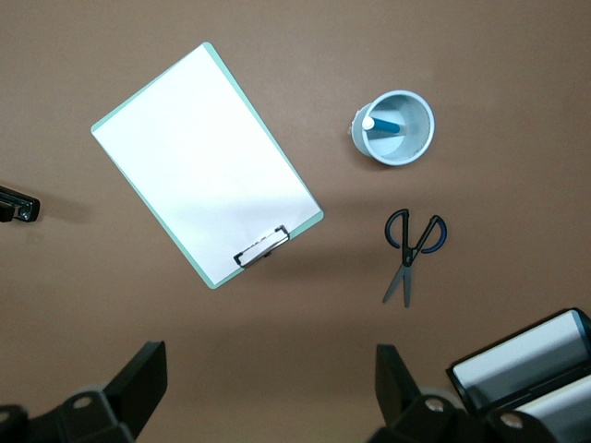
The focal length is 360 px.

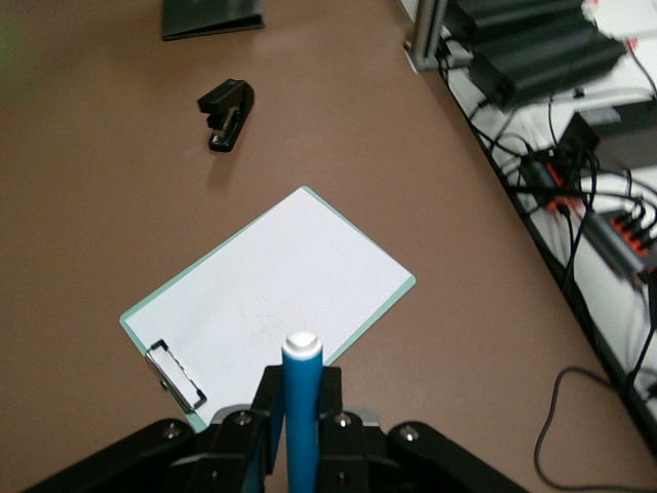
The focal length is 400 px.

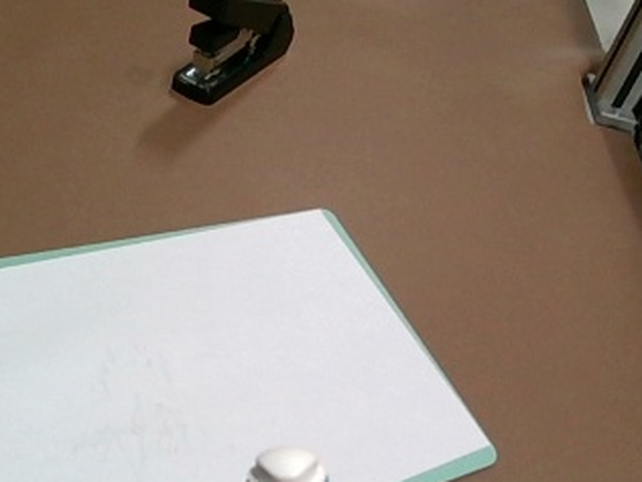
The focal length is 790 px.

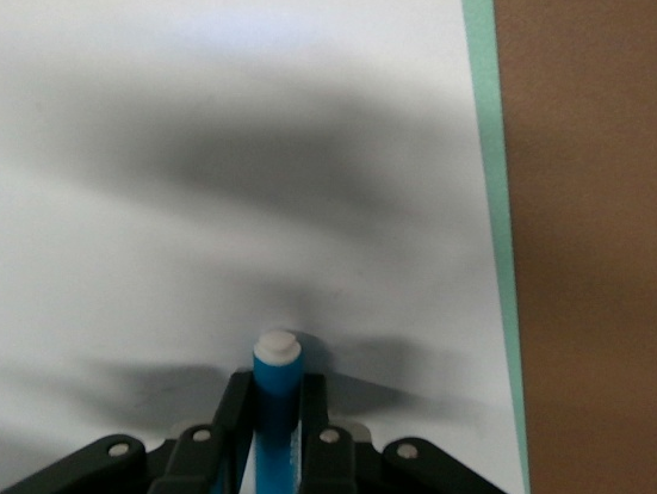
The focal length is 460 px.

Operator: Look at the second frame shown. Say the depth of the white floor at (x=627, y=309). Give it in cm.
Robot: Relative to the camera, the white floor at (x=627, y=309) sits at a depth of 50.1 cm.
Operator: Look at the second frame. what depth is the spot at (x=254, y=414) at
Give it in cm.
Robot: The spot at (x=254, y=414) has a depth from the camera of 12.2 cm.
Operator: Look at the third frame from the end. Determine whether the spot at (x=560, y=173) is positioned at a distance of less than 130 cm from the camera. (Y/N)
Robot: Y
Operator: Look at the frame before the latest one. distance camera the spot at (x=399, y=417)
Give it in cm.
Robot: From where the picture was taken, the spot at (x=399, y=417) is about 44.7 cm away.
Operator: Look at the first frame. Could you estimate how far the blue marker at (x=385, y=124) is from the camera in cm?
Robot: Along the camera's viewing axis, the blue marker at (x=385, y=124) is 46.3 cm out.
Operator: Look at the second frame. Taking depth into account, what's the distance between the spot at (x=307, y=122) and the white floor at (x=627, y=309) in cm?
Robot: distance from the spot at (x=307, y=122) to the white floor at (x=627, y=309) is roughly 53.6 cm
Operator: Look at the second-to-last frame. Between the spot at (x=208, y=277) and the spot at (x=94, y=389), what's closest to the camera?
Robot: Of the two, the spot at (x=208, y=277) and the spot at (x=94, y=389), the one nearest the camera is the spot at (x=94, y=389).
